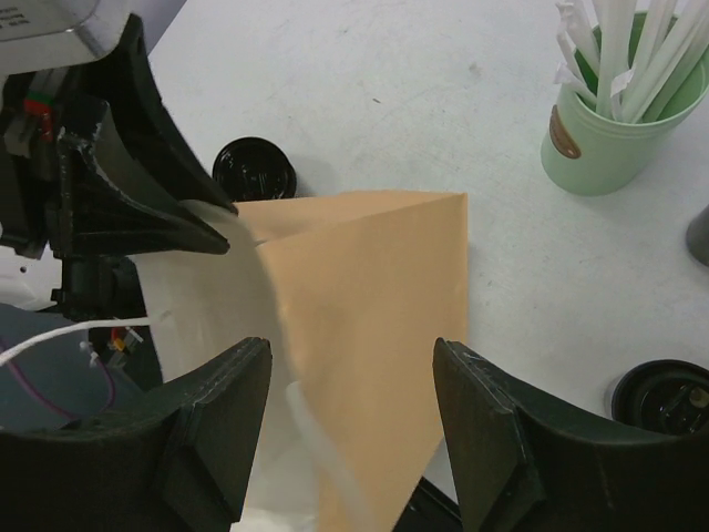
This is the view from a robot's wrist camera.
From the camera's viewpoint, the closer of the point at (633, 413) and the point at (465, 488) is the point at (465, 488).
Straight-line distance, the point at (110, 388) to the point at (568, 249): 61.7 centimeters.
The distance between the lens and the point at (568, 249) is 47.7 centimeters.
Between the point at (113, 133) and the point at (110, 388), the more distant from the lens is the point at (110, 388).
